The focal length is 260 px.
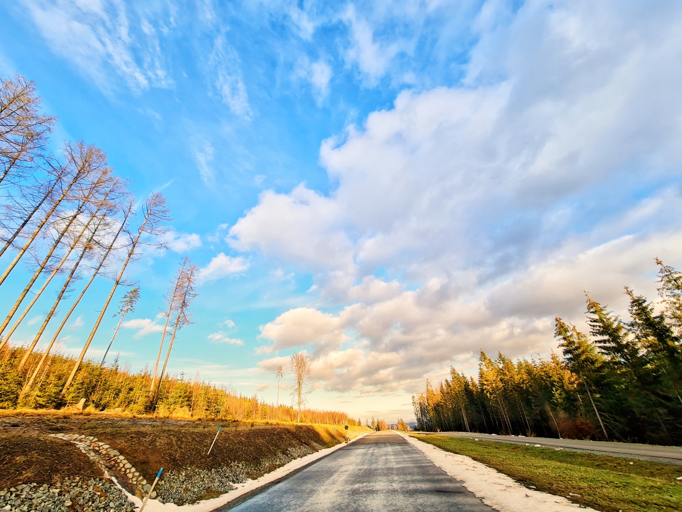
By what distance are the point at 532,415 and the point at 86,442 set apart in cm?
6825

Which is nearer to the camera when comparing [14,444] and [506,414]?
[14,444]

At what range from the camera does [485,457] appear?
16625 millimetres

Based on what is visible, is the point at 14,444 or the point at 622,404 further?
the point at 622,404

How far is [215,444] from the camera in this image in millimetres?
15484

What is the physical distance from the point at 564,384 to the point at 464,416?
1868 inches

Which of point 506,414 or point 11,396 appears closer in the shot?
point 11,396

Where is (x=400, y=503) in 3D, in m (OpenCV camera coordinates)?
(1.85, 7.73, 8.09)

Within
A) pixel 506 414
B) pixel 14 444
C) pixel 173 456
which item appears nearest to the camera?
pixel 14 444

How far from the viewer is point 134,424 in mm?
15312

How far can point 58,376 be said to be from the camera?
81.9 ft

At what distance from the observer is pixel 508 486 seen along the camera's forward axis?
29.6 ft

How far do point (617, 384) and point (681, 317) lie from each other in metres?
11.7

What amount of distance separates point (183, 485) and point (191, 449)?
3173mm

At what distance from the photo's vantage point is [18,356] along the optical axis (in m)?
27.3

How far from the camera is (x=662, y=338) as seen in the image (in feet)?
81.0

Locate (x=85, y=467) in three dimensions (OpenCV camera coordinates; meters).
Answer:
(-8.47, 6.99, 8.56)

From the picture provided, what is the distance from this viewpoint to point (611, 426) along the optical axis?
29.7 m

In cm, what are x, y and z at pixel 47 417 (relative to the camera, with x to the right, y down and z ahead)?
(-1607, 884, 1415)

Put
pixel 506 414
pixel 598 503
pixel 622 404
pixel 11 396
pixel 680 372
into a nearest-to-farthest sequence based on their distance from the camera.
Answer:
pixel 598 503 → pixel 11 396 → pixel 680 372 → pixel 622 404 → pixel 506 414

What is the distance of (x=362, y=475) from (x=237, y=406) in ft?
155

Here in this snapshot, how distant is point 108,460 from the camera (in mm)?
9672

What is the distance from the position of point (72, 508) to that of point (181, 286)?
30.3 m
